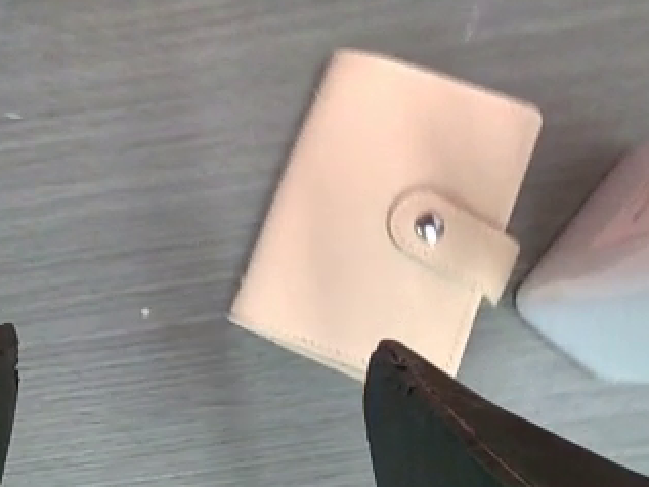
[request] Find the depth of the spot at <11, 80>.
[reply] Approx. 0.292 metres
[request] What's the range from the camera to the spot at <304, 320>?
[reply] Approx. 0.269 metres
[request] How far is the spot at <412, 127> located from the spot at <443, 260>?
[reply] Approx. 0.047 metres
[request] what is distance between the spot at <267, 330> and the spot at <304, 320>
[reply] Approx. 0.013 metres
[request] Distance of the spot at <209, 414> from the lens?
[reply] Approx. 0.281 metres
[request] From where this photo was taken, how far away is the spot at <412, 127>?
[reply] Approx. 0.281 metres
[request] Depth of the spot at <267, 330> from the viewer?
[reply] Approx. 0.268 metres
